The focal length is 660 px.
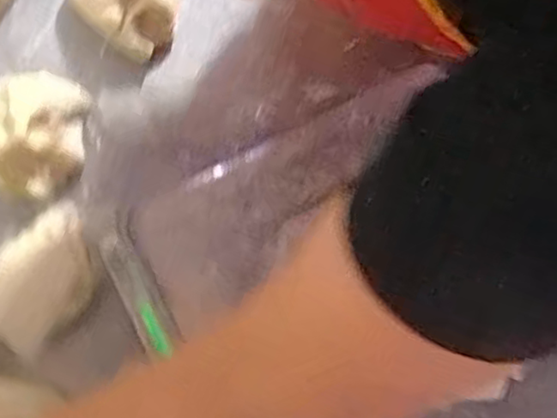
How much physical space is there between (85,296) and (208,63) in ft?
0.715

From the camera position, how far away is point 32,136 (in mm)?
478

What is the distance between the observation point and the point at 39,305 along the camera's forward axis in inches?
18.42

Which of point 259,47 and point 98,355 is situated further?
point 259,47

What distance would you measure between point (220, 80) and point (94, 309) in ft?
0.704

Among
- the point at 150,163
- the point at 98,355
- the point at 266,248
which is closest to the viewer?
the point at 266,248

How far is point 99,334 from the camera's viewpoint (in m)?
0.477

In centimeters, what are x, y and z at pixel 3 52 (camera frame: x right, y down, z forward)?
(-23.0, -13.1, 53.2)

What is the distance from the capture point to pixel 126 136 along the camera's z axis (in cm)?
52.9

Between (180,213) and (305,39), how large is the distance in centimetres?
20.9

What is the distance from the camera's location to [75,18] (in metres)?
0.542

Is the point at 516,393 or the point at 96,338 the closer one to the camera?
the point at 516,393

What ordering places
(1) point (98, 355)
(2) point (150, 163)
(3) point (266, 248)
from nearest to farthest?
(3) point (266, 248) → (1) point (98, 355) → (2) point (150, 163)

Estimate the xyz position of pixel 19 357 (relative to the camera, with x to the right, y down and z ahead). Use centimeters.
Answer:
(-18.6, 10.7, 45.4)

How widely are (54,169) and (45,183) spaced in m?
0.013

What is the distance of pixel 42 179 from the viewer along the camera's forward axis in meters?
0.497

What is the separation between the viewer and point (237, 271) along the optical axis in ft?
1.357

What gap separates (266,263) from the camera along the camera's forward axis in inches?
16.26

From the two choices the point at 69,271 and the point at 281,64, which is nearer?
the point at 69,271

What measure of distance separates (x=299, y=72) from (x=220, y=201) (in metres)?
0.172

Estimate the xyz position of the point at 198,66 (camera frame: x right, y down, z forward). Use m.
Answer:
(-0.067, -0.119, 0.552)

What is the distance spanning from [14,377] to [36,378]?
1.6 cm

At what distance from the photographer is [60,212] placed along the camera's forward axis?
1.637ft
